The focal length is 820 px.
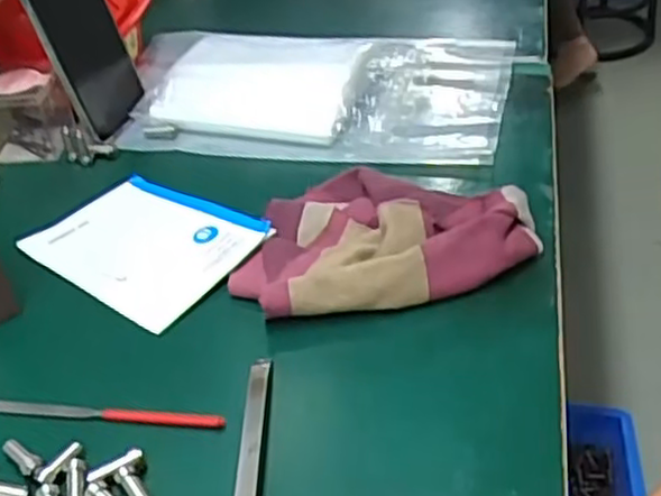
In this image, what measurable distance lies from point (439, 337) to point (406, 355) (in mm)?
21

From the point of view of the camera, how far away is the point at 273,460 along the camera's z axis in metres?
0.371

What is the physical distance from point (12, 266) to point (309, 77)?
10.29 inches

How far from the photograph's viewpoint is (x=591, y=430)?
4.035ft

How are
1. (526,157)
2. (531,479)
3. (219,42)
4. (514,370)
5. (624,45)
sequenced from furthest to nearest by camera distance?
(624,45) > (219,42) > (526,157) > (514,370) > (531,479)

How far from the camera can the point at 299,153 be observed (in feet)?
2.001

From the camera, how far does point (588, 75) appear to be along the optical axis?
233.6 cm

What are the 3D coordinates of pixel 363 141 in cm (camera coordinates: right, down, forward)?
(2.3, -7.7, 59.8)

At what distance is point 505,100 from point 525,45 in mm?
102

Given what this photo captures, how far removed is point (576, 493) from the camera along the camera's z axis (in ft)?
3.948

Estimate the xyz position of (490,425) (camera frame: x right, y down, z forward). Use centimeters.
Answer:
(7.7, 8.5, 39.3)

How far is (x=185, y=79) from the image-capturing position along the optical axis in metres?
0.656

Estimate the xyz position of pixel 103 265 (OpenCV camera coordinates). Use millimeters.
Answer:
(-146, 11, 523)

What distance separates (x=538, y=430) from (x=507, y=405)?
20 mm

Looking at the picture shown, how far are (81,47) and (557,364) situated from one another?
1.496ft

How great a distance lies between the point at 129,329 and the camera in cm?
47.2

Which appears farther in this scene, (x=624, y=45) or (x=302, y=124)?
(x=624, y=45)

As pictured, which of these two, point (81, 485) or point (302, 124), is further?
point (302, 124)

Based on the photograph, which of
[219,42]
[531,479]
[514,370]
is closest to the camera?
[531,479]

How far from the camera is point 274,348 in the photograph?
452mm

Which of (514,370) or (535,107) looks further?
(535,107)

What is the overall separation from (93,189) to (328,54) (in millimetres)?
212

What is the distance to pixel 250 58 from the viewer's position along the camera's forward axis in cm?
66.1
